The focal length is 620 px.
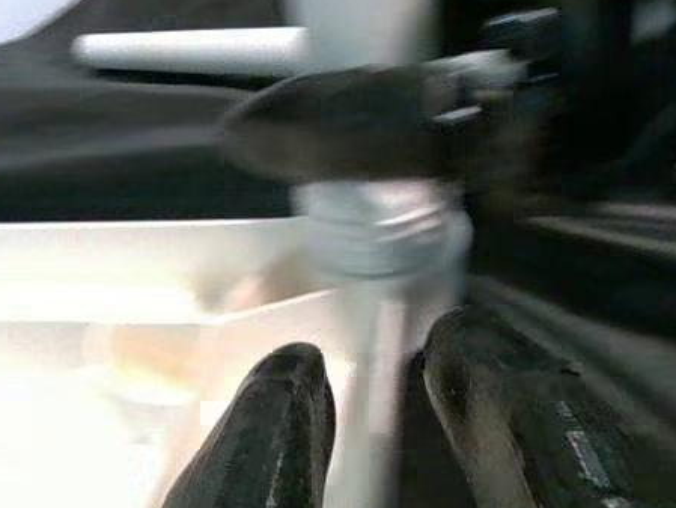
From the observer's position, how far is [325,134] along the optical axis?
13.2 centimetres

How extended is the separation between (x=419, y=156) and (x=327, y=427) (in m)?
0.063

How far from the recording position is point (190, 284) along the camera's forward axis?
20.9 cm

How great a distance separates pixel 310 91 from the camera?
0.437 ft

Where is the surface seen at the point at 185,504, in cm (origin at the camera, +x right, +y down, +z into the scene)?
(-1.6, 2.6, 6.3)

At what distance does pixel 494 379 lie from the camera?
0.247 ft

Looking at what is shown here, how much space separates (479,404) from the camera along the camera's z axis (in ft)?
0.255

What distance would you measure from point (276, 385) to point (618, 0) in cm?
10.6

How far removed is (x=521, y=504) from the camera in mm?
64

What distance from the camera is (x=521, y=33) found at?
13.4 cm

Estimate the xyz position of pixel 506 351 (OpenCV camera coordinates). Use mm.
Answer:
(22, 13, 80)

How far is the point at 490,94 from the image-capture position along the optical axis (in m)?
0.129

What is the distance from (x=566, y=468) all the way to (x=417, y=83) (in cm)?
8.6

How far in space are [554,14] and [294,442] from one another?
109mm

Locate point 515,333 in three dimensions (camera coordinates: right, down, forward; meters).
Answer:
(0.026, 0.012, 0.088)

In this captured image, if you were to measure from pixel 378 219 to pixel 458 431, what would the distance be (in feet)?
0.285

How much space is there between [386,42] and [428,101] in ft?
0.093

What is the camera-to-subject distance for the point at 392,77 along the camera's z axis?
0.416 ft
